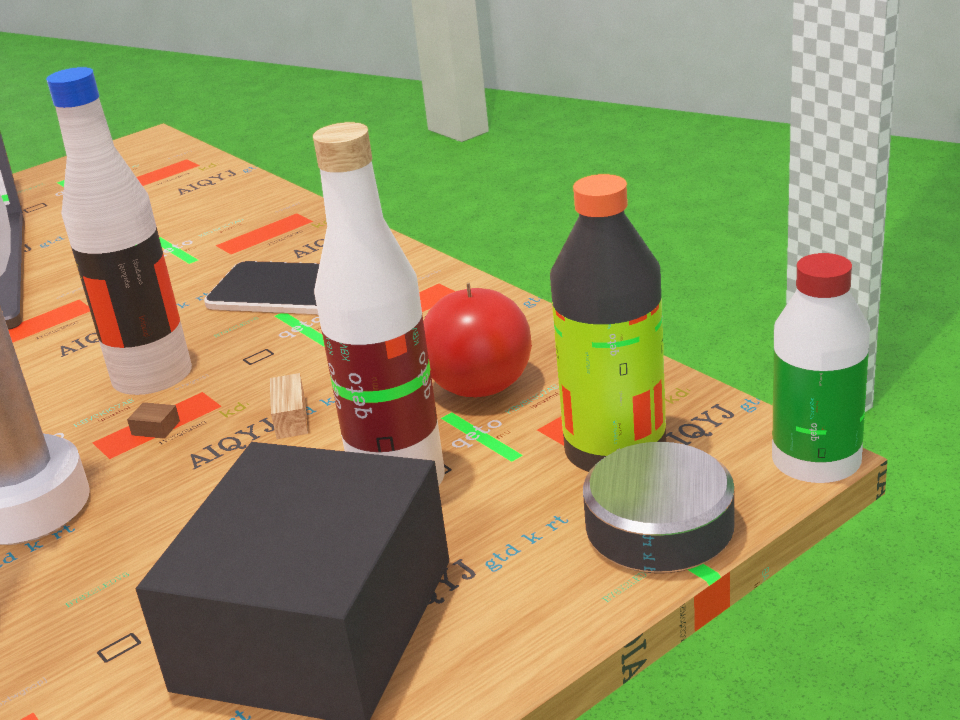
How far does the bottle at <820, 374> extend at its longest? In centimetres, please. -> It comes to about 13.8 cm.
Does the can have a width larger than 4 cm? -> Yes
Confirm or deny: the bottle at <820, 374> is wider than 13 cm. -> No
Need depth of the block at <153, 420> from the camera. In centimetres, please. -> The camera is 87.1 cm from the block at <153, 420>.
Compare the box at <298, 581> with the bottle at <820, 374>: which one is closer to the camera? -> Going with the box.
